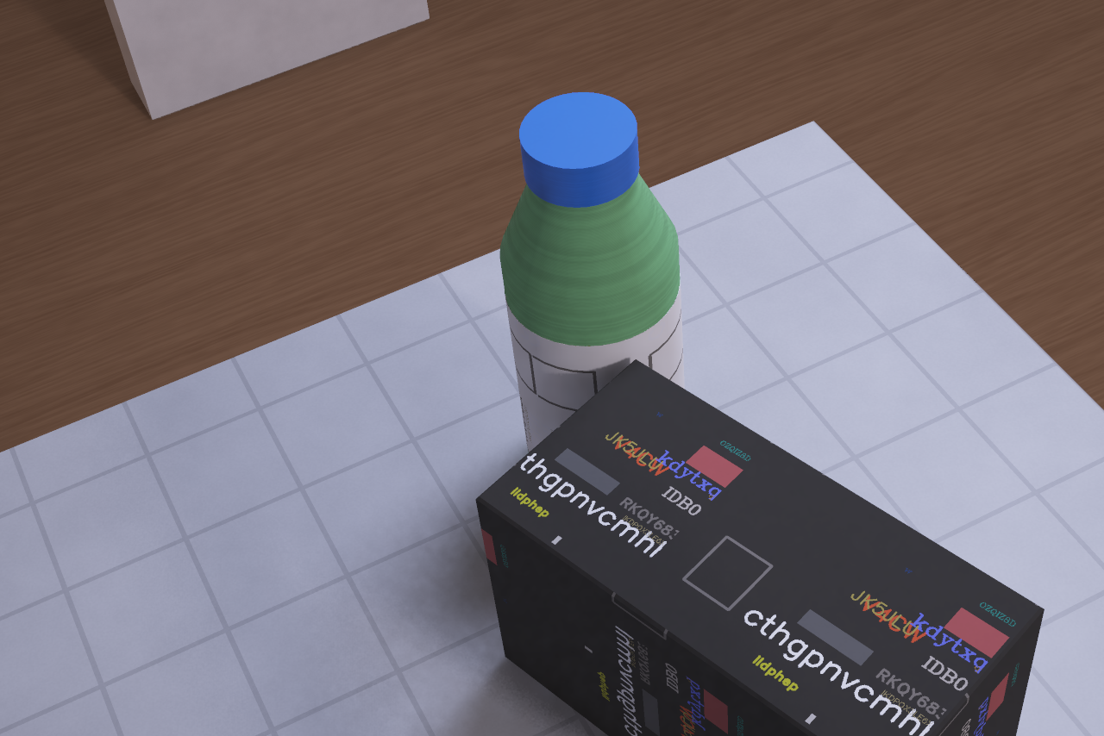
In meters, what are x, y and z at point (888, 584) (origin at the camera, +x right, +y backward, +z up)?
(0.080, -0.408, -0.051)

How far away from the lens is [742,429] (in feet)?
1.46

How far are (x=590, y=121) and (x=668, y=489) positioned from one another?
0.10m

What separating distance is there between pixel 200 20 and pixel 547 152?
1.33 metres

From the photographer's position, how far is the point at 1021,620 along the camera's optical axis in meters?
0.40

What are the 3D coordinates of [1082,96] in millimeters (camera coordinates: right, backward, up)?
(507, -1648, 260)

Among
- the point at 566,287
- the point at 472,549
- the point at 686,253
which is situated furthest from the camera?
the point at 686,253

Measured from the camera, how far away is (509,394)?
1.835ft

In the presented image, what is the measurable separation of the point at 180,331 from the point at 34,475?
1.00 m

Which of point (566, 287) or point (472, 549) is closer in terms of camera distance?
point (566, 287)

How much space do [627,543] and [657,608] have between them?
0.02 metres

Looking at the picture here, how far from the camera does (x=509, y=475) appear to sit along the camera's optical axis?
44.0cm

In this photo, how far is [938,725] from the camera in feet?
1.25

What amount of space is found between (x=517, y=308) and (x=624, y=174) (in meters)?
0.05

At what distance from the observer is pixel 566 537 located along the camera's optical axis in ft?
1.40

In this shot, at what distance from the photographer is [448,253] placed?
5.165 ft

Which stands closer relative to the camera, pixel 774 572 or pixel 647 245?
pixel 774 572

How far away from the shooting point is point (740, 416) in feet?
1.79

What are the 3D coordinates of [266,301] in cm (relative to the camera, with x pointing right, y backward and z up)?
(-25.7, -155.2, 6.0)

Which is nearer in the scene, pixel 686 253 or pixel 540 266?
pixel 540 266

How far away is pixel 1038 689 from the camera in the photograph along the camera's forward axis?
0.47m

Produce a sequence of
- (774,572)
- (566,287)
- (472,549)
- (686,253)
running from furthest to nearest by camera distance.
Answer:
(686,253) > (472,549) > (566,287) > (774,572)

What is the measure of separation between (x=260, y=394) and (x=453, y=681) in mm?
133
